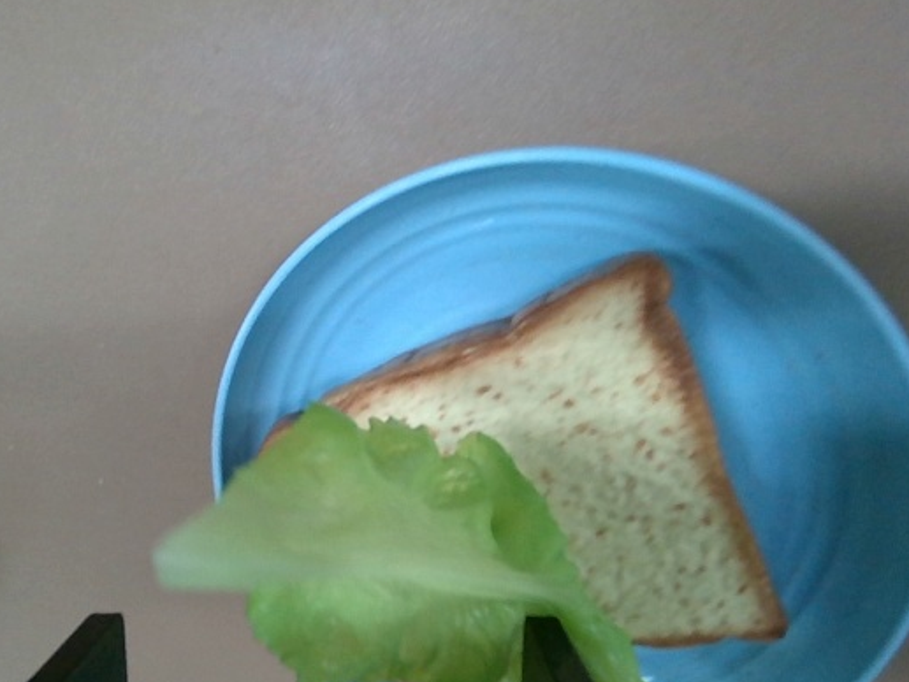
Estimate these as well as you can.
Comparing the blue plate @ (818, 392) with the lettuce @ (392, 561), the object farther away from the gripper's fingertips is the blue plate.
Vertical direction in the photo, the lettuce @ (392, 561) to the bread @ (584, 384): up.
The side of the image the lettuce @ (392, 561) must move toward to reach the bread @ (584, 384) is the right.
